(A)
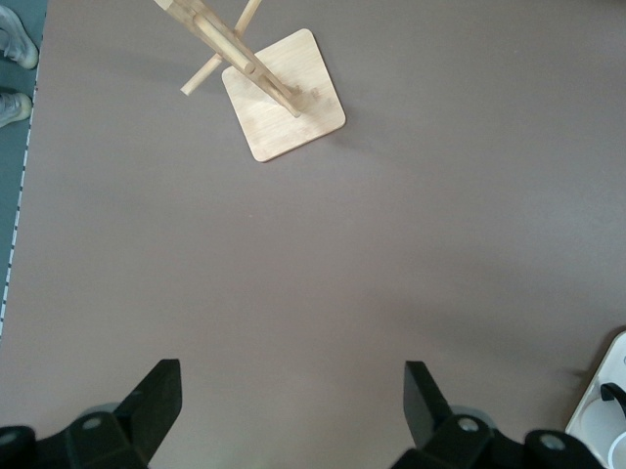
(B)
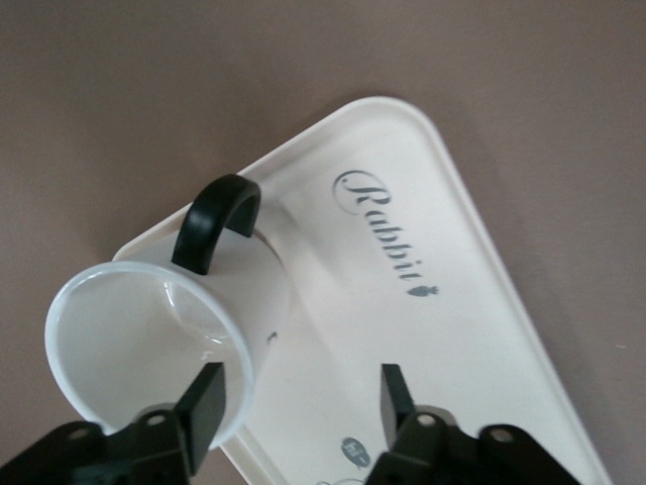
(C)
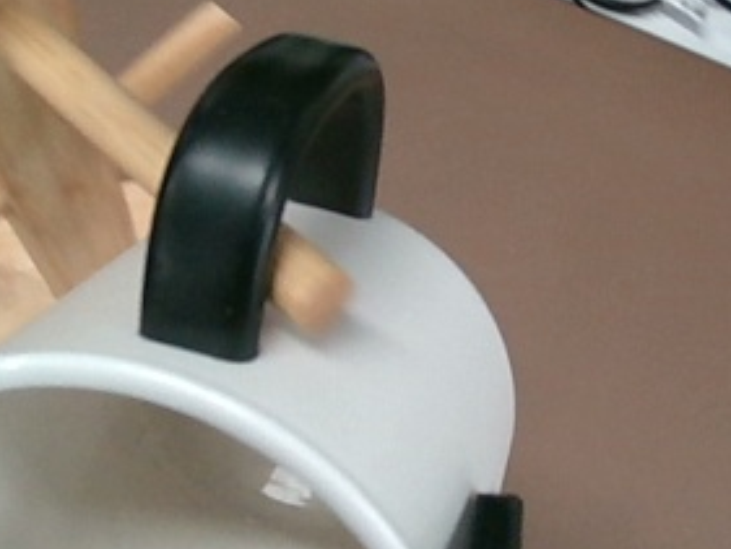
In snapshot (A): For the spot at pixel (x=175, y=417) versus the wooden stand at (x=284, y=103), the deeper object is the wooden stand at (x=284, y=103).
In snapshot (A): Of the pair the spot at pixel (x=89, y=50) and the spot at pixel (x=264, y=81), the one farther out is the spot at pixel (x=89, y=50).
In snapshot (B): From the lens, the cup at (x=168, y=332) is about twenty-four centimetres away.
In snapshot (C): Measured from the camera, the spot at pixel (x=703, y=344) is forty-nine centimetres away.
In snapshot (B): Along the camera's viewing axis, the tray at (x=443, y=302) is twenty-three centimetres out.
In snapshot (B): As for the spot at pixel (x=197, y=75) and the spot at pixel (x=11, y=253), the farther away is the spot at pixel (x=11, y=253).
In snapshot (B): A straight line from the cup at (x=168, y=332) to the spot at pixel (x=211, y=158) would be eleven centimetres long.
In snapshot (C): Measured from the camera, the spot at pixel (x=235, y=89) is thirteen centimetres away.
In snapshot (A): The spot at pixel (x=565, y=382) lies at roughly fifty-eight centimetres from the camera.
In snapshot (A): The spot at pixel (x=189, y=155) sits sixty-five centimetres from the camera.
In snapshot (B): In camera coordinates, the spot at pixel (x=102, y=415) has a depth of eighteen centimetres.
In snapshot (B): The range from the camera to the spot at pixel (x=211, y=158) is twenty-three centimetres.
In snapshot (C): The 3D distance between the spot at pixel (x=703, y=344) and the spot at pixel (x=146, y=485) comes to thirty-five centimetres.
